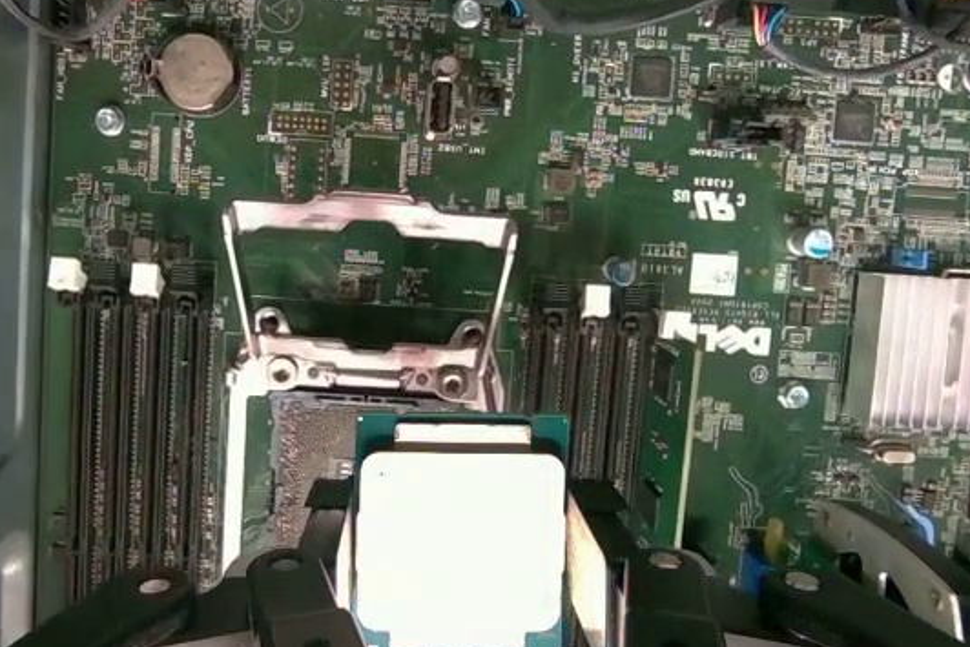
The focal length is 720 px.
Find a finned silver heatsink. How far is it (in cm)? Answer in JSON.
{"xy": [925, 370], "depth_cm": 19.7}
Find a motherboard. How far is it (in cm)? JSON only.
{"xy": [732, 270], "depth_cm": 20.5}
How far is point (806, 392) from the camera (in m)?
0.206
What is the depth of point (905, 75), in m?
0.202
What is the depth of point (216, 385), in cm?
20.2
